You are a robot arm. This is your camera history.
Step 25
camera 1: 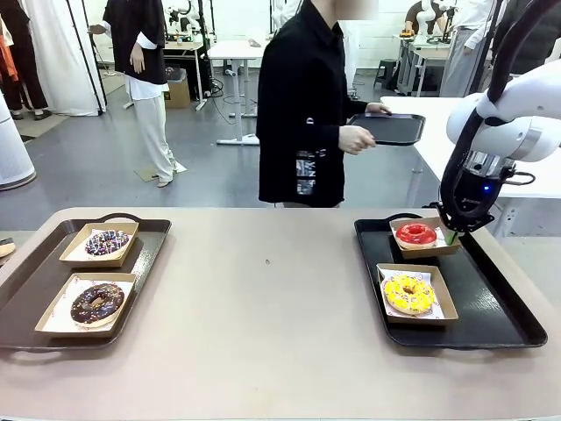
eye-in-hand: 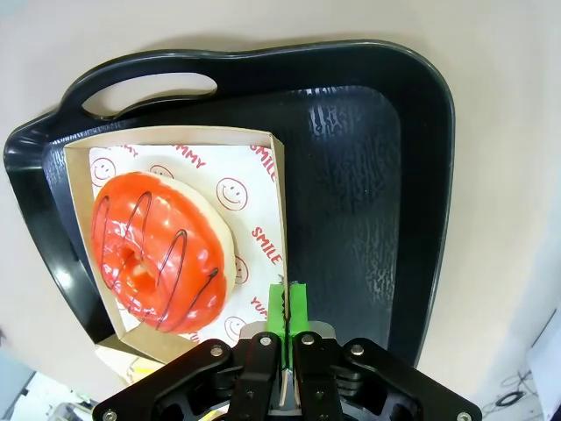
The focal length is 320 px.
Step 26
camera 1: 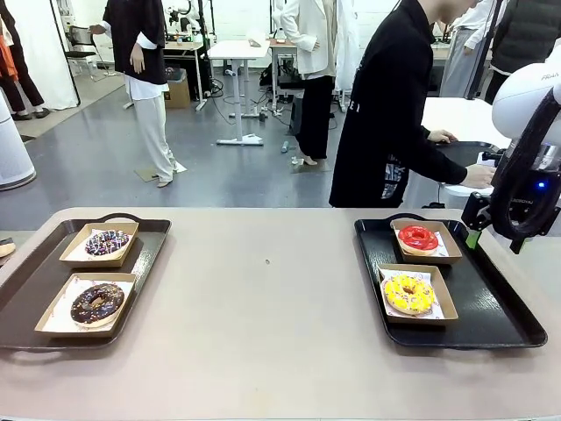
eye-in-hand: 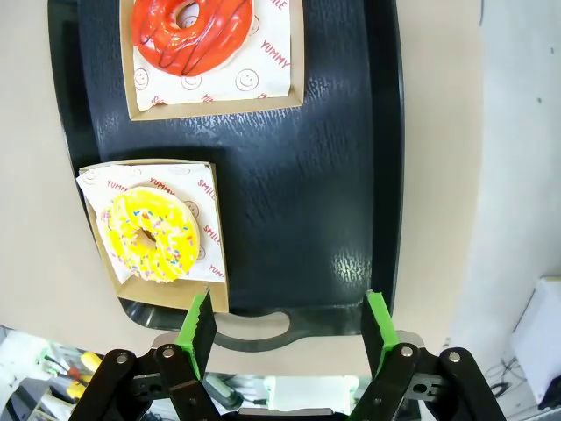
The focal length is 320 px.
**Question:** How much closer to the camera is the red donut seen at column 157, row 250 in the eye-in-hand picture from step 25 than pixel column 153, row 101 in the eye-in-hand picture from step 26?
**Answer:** 9 centimeters

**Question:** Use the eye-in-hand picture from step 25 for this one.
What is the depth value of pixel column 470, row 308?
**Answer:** 19 centimeters

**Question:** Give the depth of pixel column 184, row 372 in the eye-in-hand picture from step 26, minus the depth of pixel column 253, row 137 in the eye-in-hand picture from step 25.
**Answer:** -4 centimeters

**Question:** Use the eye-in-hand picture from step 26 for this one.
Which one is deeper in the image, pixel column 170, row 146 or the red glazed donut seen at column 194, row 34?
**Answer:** Pixel column 170, row 146

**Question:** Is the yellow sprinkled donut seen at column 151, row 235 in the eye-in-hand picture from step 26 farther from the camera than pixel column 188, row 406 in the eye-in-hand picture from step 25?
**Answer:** Yes

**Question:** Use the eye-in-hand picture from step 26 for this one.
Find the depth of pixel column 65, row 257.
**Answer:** 34 centimeters

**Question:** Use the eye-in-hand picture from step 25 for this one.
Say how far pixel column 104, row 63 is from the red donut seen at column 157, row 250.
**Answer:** 9 centimeters

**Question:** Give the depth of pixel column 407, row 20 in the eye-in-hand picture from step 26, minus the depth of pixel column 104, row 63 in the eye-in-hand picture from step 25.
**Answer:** 8 centimeters

